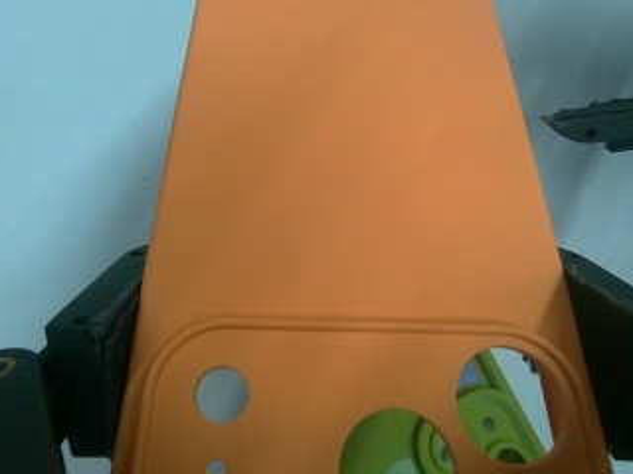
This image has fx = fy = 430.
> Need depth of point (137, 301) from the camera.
roughly 6.9 cm
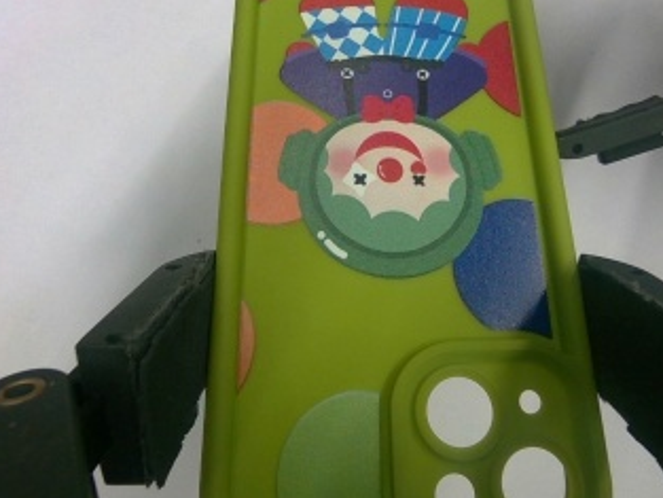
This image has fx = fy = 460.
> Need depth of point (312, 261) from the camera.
roughly 8.5 cm
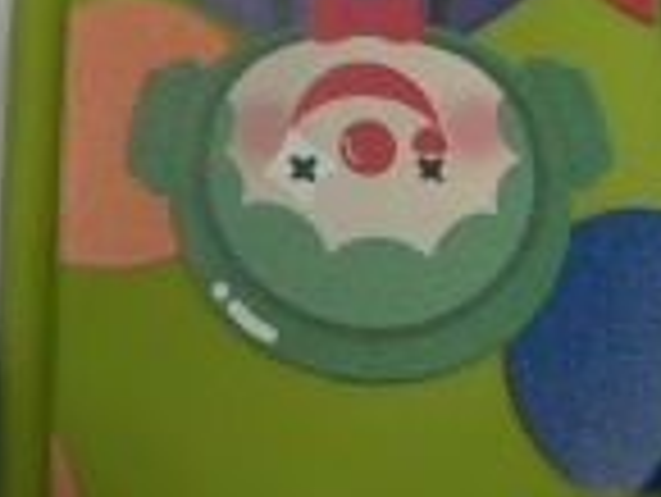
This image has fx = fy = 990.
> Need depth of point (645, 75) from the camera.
roughly 9.4 cm
